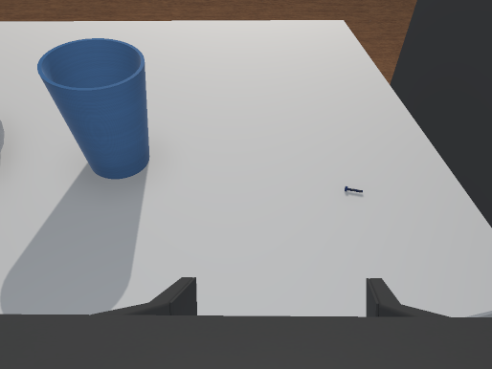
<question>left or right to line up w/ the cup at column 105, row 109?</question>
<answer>left</answer>
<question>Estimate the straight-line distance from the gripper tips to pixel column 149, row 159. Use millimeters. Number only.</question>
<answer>331</answer>
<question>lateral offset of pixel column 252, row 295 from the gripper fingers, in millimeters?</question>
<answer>41 left</answer>
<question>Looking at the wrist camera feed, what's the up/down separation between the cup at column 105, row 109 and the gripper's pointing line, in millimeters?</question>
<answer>93 up</answer>
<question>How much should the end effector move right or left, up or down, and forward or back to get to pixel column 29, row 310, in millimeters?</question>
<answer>206 left, 63 down, 148 forward</answer>
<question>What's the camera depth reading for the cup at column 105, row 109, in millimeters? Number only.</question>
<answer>335</answer>
